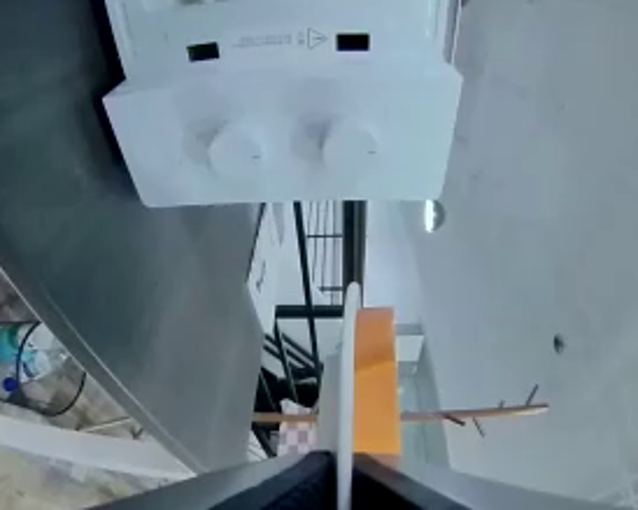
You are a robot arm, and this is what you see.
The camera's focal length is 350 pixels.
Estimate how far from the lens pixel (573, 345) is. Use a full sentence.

Looking through the camera, pixel (573, 345) is about 3.17 m away.

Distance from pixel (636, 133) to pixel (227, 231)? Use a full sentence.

Going straight from pixel (227, 231) to pixel (636, 133) covers 3.40 m.

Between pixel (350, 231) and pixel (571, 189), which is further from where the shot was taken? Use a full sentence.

Looking at pixel (571, 189) and pixel (350, 231), the one further back is pixel (571, 189).

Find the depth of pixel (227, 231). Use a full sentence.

Seen from the camera, pixel (227, 231) lies at a depth of 0.56 m.

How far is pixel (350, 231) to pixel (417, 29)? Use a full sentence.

A string stretched from pixel (350, 231) to pixel (417, 29) would measure 1.04 m.

